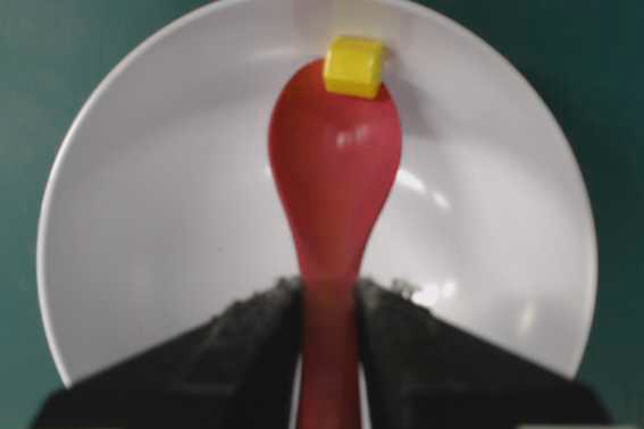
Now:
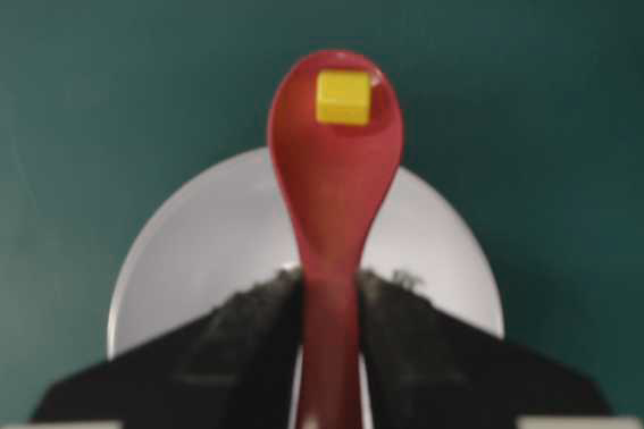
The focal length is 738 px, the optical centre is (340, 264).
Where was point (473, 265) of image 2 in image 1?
[563, 172]
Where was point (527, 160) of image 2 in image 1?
out of view
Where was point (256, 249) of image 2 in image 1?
[252, 111]
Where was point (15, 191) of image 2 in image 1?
out of view
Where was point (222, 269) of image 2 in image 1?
[205, 143]
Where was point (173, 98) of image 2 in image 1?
out of view
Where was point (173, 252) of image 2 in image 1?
[128, 136]
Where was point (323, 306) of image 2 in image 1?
moved
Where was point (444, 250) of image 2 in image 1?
[522, 139]
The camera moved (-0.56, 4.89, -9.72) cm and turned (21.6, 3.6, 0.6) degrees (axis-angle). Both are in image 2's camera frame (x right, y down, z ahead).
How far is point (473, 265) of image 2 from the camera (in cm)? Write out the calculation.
Match in image 1: (563, 172)
Lens distortion: small
Without the rotation = (563, 172) rotated by (-21.6, -3.6, -0.6) degrees = (518, 452)
Parallax in y = 452 - 265 = 187 px
Pixels from centre = 452 - 264 = 188 px
Depth = (focal length * move down - pixels from centre * move ahead) / parallax = (738 * 4.89 - 188 * (-9.72)) / 187 = (3608.82 - (-1827.36)) / 187 = 5436.18 / 187 = 29.1 cm
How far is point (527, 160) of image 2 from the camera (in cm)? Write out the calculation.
Match in image 1: out of view, so can't triangulate
Depth by eye ≈ 37.5 cm
